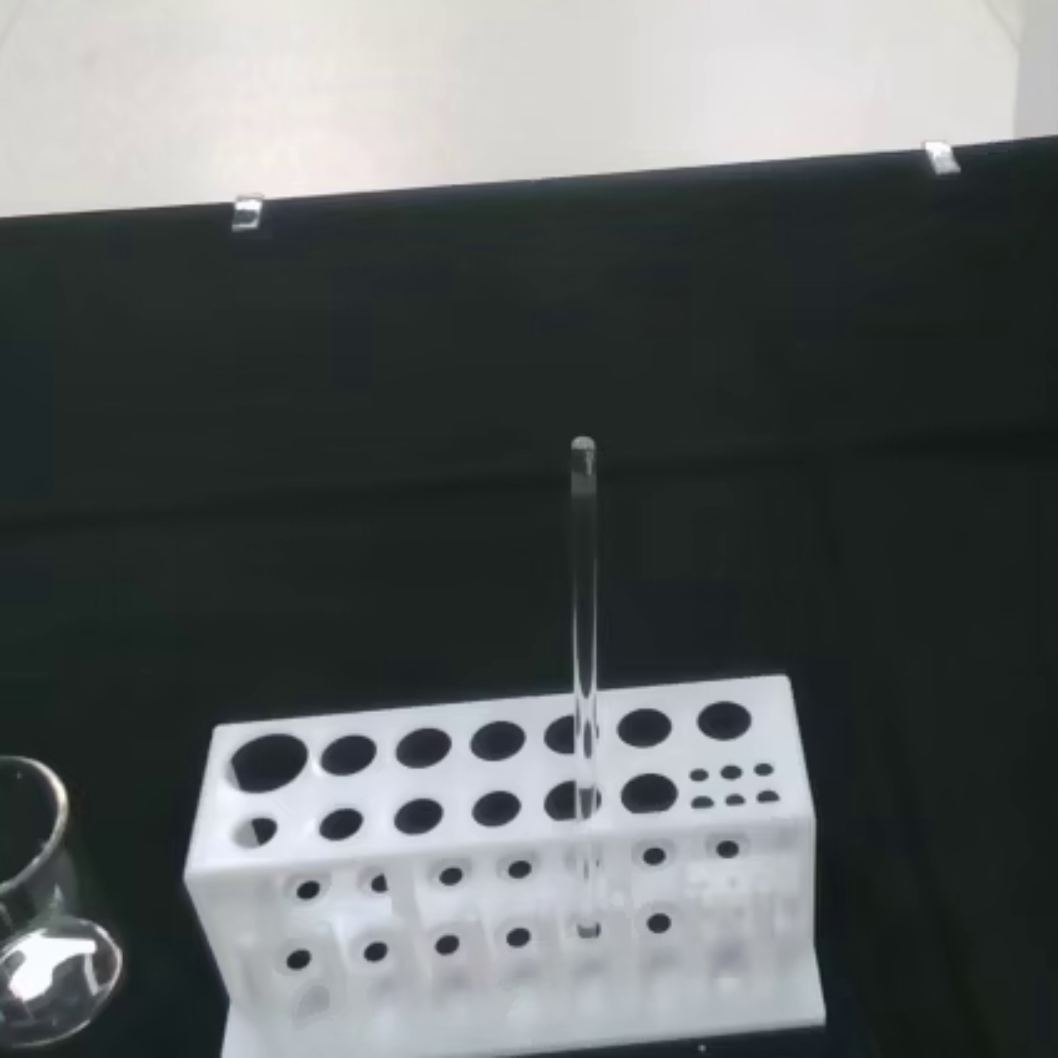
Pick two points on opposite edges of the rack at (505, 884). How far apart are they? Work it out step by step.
Real size ≈ 22.5 cm
Opposite edges: (195, 904), (812, 850)
Apparent size = √((812 − 195)² + (904 − 850)²) = 619 px
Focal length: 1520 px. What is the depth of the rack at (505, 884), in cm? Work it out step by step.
Depth = focal length × real size ÷ apparent size = 1520 × 22.5 ÷ 619 = 55.3 cm
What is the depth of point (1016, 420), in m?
0.881
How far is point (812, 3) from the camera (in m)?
3.122
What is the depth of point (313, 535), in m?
0.815
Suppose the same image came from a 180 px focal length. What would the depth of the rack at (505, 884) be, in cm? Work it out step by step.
Depth = focal length × real size ÷ apparent size = 180 × 22.5 ÷ 619 = 6.5 cm
